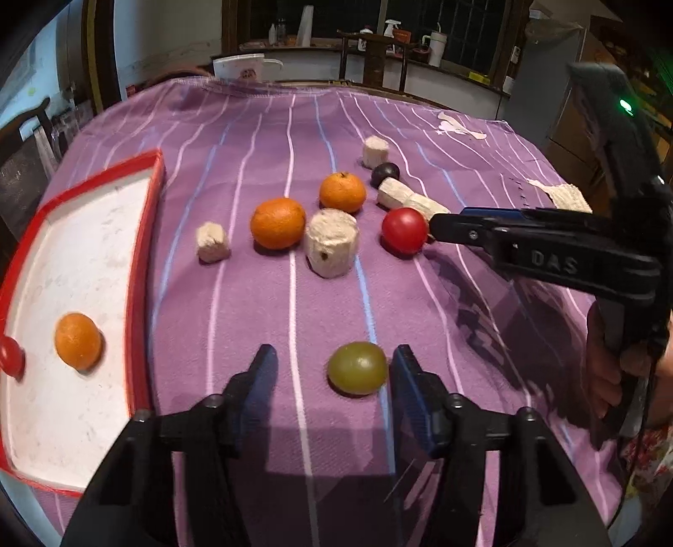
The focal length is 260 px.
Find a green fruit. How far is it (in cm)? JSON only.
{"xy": [358, 367], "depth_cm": 10.9}
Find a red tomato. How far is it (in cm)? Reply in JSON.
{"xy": [405, 227], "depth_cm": 16.2}
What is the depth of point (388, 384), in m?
0.121
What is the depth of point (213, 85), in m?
0.326
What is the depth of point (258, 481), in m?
0.086
